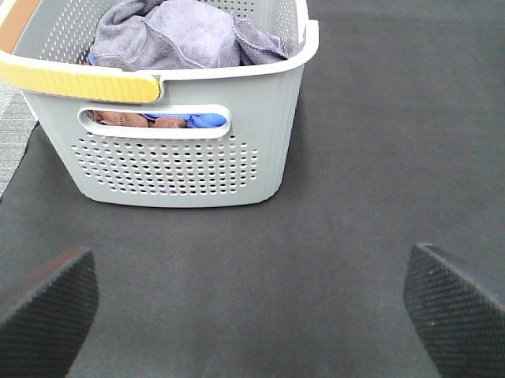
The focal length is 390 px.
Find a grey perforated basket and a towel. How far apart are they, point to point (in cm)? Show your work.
Grey perforated basket: at (174, 157), depth: about 35.3 cm
Towel: at (182, 35), depth: about 50.2 cm
Gap in the image plane: about 16.3 cm
Depth gap = 50.2 - 35.3 = 14.9 cm
Distance = sqrt(gap in the image plane^2 + depth gap^2) = sqrt(16.3^2 + 14.9^2) = 22.1 cm
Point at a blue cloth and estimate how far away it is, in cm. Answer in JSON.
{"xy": [207, 121], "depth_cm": 42.6}
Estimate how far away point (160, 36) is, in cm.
44.2
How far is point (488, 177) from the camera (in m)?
0.47
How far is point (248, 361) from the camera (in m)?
0.33
